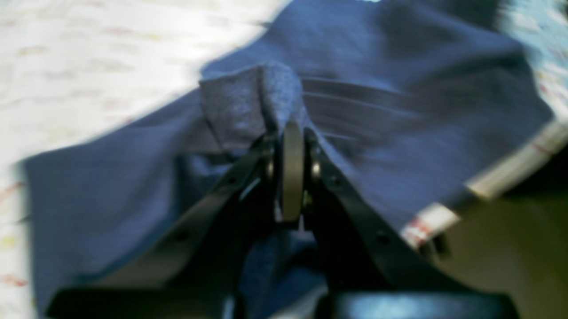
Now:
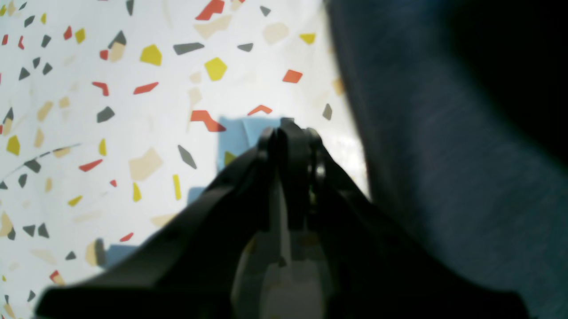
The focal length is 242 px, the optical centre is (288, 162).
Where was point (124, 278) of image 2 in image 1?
on the gripper
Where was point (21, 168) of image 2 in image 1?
out of view
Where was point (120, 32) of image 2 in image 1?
out of view
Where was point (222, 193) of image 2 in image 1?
on the gripper
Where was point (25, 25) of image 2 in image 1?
out of view
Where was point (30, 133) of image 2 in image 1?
out of view
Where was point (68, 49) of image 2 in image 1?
out of view
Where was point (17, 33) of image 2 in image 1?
out of view
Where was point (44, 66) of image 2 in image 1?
out of view
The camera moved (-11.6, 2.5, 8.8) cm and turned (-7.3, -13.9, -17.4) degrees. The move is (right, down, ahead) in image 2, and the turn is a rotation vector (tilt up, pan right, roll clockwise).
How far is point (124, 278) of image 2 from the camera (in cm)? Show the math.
In image 1: it moves with the camera, so can't triangulate
Depth ≈ 4.9 cm
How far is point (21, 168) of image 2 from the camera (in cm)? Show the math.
In image 1: out of view, so can't triangulate
Depth ≈ 13.7 cm
